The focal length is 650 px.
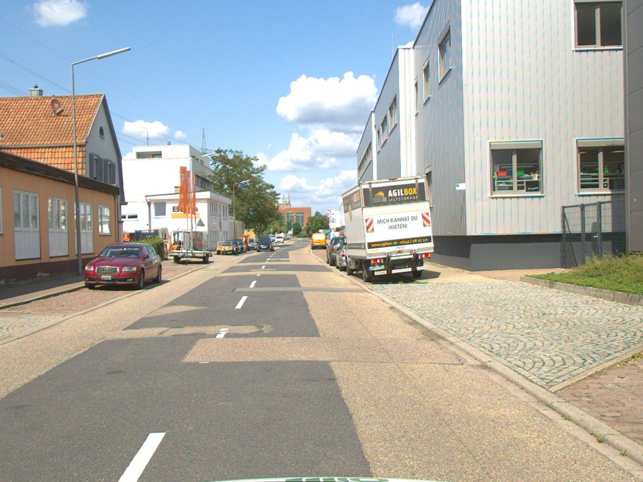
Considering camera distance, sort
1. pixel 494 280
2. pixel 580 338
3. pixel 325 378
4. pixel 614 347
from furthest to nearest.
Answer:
pixel 494 280 > pixel 580 338 > pixel 614 347 > pixel 325 378

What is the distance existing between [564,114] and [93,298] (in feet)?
53.3

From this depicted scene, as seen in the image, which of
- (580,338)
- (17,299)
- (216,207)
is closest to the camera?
(580,338)

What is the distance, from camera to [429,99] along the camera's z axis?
3049 cm

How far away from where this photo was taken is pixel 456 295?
623 inches

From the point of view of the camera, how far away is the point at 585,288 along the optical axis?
46.4 ft

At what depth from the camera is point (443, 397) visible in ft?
20.7

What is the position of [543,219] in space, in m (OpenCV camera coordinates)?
(7.82, -0.73, 23.06)

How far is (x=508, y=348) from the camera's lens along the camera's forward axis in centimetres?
892

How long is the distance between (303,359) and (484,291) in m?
8.94

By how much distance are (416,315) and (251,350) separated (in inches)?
194

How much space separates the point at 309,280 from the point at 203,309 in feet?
29.6

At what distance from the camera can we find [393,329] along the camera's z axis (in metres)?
11.1

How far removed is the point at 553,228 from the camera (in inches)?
908

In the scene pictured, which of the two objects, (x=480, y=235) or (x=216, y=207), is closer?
(x=480, y=235)

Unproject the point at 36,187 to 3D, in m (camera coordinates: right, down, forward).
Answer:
(-10.10, -1.81, 22.72)

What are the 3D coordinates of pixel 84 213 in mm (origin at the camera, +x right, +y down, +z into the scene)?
(-10546, -1141, 28560)

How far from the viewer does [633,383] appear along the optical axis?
6.87 meters

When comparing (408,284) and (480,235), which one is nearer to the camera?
(408,284)

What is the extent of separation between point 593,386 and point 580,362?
37.8 inches

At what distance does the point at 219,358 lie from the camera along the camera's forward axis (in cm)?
820

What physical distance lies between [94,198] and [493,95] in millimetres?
18196

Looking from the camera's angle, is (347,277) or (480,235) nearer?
(480,235)
